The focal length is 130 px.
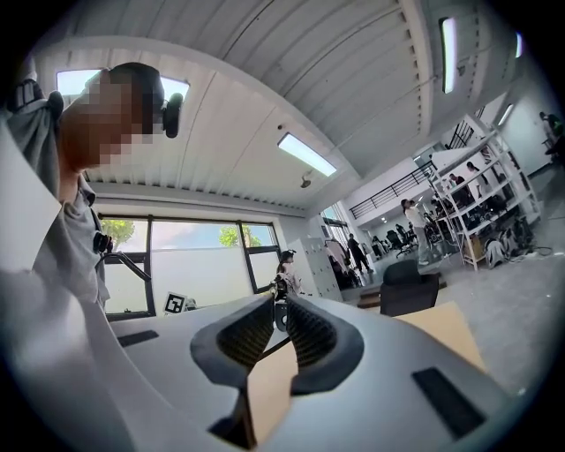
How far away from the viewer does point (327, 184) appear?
3085 millimetres

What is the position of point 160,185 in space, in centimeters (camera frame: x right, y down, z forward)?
(-194.7, -65.3, 163.7)

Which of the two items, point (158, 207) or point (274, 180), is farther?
point (274, 180)

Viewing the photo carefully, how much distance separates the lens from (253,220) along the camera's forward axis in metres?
3.116

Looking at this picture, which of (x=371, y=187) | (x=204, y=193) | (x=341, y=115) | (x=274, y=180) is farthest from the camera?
(x=371, y=187)

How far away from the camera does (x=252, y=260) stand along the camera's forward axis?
2.727 meters

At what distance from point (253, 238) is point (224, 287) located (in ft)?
4.059

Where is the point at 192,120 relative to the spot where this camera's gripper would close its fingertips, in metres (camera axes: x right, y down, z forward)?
(-0.973, -1.205, 0.944)

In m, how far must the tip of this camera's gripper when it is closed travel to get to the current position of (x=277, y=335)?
2.634

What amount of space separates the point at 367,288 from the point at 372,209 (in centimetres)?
353.4

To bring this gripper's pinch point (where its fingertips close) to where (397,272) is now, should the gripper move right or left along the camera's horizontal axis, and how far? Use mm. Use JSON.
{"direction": "right", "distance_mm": 878}

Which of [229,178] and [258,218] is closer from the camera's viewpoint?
[229,178]

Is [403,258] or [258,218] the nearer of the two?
[258,218]

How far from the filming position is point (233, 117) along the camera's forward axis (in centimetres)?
121.0

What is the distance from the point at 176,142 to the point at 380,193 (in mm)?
6399

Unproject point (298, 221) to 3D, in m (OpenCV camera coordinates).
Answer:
(0.473, -0.164, 3.851)

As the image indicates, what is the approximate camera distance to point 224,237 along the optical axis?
255.0cm

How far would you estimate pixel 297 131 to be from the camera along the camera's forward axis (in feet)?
5.270

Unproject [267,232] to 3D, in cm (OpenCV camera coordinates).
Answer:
(-39.4, 14.9, 336.6)

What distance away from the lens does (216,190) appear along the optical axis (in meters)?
2.240

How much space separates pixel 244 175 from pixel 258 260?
1752 mm

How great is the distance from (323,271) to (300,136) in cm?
264.9

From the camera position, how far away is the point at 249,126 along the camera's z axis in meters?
1.374

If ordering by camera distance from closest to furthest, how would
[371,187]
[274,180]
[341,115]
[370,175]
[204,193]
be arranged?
1. [341,115]
2. [204,193]
3. [274,180]
4. [370,175]
5. [371,187]

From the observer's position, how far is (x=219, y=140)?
1415 mm

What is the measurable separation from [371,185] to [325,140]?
4.516m

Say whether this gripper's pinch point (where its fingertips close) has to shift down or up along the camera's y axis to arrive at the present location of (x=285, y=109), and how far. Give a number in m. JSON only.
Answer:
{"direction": "up", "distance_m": 1.287}
